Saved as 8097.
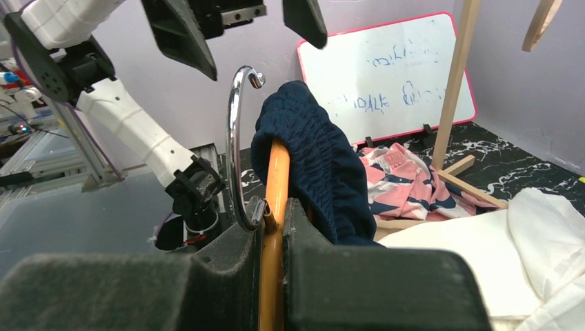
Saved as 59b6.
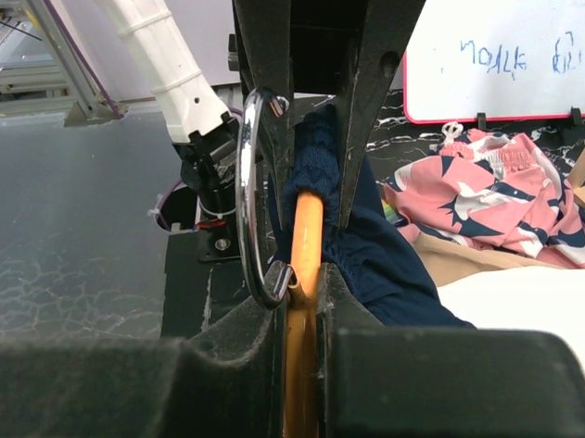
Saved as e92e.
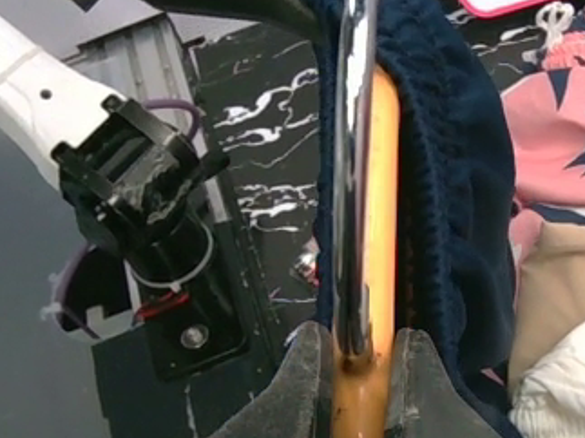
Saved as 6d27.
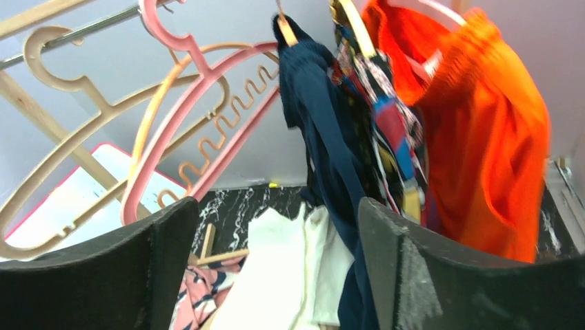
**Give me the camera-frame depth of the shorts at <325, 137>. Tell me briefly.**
Approximately 28.7 cm.

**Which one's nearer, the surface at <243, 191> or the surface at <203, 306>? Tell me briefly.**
Closer: the surface at <203, 306>

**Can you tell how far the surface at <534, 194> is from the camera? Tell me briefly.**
I'd say 25.9 cm.

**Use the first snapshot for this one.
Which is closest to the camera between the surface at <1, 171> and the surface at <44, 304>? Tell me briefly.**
I'd say the surface at <44, 304>.

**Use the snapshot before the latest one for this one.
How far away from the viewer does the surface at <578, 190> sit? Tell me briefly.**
52.6 cm.

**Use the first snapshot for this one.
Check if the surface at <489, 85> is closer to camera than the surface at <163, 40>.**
No.

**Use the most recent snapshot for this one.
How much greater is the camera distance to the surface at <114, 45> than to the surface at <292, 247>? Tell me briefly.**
My estimate is 11.9 cm.

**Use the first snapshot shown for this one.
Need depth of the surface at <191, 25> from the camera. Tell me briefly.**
Looks like 20.6 cm.

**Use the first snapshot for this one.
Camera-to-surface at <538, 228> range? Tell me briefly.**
Estimated at 42.2 cm.

